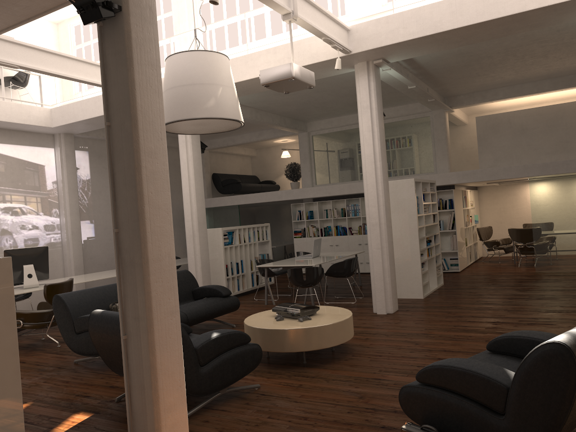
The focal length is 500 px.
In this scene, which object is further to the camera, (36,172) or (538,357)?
(36,172)

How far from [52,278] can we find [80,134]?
172 inches

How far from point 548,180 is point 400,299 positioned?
583 centimetres

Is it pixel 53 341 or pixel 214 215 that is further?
pixel 214 215

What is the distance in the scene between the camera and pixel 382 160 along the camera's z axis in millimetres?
9875

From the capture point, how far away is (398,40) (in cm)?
879

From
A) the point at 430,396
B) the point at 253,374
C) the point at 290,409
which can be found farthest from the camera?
the point at 253,374

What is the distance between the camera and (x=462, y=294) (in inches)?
446

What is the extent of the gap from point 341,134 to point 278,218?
691 centimetres

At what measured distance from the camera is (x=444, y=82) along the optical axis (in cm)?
1343

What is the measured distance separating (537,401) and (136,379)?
319 centimetres

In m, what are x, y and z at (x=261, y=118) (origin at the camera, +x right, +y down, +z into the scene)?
(-0.81, -2.95, 15.07)

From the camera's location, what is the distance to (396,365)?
656 cm

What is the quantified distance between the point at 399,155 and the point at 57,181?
34.7 ft

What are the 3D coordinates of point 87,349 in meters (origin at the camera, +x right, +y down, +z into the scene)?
(-3.02, 2.01, 7.51)

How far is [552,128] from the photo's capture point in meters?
14.4

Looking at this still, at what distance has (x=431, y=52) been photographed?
9.55 metres

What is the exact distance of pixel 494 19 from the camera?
8.11m

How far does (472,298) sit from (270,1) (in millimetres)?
7401

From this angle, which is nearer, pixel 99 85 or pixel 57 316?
pixel 57 316

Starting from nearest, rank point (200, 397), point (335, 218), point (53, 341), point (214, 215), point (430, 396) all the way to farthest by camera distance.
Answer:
point (430, 396) < point (200, 397) < point (53, 341) < point (335, 218) < point (214, 215)

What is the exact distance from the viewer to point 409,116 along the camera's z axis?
630 inches

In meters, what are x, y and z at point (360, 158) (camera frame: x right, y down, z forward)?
(2.47, -1.94, 16.93)
